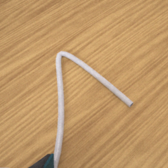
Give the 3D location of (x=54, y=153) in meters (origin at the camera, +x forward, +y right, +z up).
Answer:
(0.183, -0.027, -0.066)

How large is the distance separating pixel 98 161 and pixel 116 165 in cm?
1.7

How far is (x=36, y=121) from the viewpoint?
20.9 centimetres

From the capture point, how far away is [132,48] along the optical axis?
0.240 metres

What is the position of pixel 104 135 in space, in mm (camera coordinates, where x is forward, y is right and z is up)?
(190, 21, -51)

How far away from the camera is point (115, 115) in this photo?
19.9 centimetres

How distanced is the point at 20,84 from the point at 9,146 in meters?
0.072

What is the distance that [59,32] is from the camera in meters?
0.271

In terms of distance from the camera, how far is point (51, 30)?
27.4 cm

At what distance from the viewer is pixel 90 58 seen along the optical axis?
241 millimetres

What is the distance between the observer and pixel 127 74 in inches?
8.73

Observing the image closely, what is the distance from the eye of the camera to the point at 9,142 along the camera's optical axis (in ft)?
0.659

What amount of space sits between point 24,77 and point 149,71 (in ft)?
0.494

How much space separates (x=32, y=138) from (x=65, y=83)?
70 mm

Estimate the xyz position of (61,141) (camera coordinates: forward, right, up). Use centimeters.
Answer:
(18.9, -2.2, -5.6)

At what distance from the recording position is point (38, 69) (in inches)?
9.55
